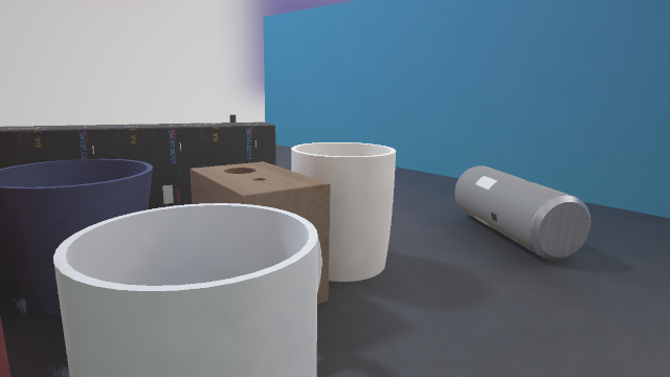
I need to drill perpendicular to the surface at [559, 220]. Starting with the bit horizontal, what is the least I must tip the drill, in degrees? 0
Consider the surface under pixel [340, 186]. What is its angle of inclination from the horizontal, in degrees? 90
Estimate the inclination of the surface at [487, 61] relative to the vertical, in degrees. 0
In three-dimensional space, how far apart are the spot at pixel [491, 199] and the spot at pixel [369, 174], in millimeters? 160
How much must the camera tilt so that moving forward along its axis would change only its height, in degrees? 77
